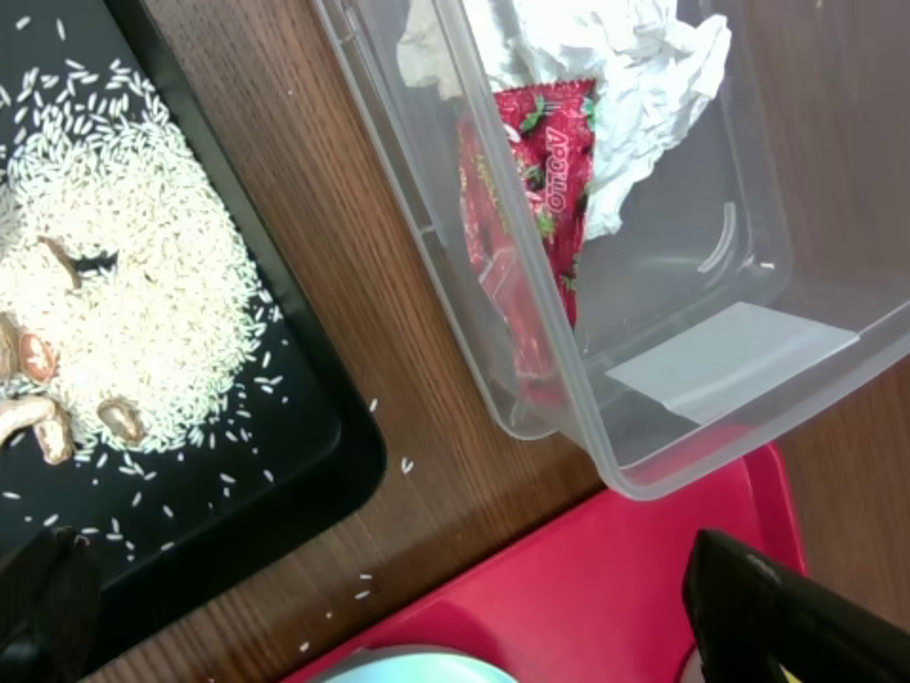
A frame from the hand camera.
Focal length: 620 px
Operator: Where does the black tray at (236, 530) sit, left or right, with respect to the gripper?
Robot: Left.
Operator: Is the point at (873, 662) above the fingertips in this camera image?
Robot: No.
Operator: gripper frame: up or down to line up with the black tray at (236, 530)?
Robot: Down.
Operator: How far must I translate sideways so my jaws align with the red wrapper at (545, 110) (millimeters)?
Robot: Right 63 mm.
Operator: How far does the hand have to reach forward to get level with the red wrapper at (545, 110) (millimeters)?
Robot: 197 mm.
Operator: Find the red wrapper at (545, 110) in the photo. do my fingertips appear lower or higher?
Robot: Lower.
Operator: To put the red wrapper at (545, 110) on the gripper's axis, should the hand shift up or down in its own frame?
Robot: Up.
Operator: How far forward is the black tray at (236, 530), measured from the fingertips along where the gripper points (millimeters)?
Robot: 140 mm.
